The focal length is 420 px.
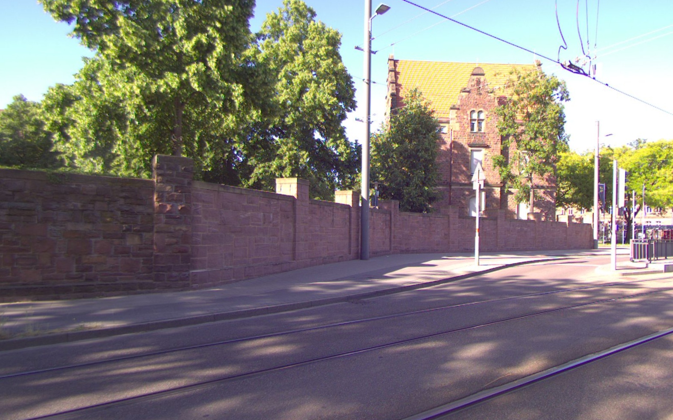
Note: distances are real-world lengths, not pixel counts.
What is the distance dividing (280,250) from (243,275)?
189cm

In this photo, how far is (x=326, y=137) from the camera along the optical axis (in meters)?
32.8

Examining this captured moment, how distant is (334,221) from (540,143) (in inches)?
1177

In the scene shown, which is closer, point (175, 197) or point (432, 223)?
point (175, 197)

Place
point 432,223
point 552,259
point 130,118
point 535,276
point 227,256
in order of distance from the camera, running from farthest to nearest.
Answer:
point 432,223 → point 552,259 → point 130,118 → point 535,276 → point 227,256

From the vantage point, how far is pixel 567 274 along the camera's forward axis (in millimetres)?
13417

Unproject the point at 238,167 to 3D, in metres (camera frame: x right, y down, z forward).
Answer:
(-8.09, -3.38, 36.05)

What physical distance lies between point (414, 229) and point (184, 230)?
14992mm

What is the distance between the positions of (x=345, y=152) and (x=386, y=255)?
615 inches

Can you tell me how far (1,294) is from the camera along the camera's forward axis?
309 inches

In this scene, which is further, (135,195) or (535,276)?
(535,276)

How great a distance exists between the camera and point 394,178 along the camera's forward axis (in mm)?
25643

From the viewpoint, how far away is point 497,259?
718 inches

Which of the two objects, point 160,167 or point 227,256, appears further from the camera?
point 227,256

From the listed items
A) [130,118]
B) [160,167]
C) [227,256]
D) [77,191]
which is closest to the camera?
[77,191]

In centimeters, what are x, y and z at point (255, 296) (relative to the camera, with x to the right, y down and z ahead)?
(-156, 163, 827)

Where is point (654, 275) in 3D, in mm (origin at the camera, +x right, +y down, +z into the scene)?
(10836, 2145, 13464)

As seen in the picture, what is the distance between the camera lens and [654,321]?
6547 mm

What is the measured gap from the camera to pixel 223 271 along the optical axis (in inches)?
402

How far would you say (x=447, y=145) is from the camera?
43490mm

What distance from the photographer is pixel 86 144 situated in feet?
49.8

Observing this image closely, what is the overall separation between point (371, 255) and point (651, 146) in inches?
1816

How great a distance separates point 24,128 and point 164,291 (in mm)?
71072
